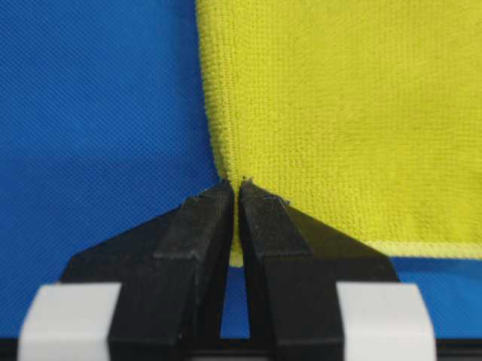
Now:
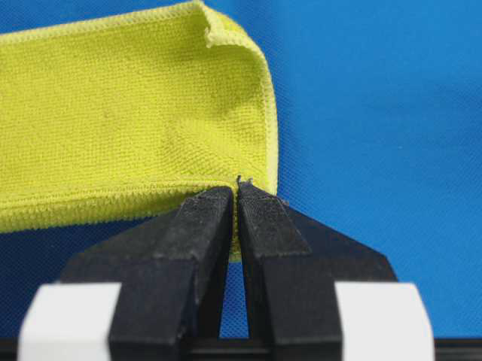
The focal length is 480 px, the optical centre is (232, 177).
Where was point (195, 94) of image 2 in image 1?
out of view
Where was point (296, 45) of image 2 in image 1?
out of view
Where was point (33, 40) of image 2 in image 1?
out of view
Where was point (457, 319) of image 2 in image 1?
out of view
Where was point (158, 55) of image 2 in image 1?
out of view
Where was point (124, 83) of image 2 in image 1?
out of view
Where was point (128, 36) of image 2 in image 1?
out of view
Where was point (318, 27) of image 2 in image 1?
out of view
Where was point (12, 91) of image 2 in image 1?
out of view
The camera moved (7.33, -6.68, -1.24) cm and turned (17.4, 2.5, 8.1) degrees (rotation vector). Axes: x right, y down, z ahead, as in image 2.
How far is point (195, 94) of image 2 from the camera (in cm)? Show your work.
In image 1: out of view, so can't triangulate
Depth by eye ≈ 17.6 cm
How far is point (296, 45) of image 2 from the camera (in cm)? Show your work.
In image 1: out of view, so can't triangulate
Depth by eye ≈ 18.7 cm
